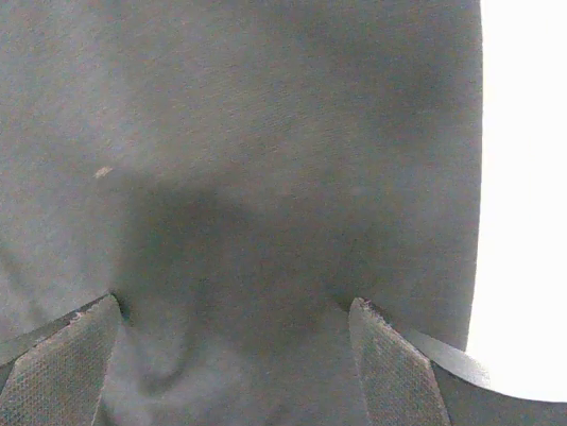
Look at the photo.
Find the garment. Give the pixel, then the depth in meters. -> (219, 128), 0.13 metres
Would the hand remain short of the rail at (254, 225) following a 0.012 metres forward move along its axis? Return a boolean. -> I don't see a rail.
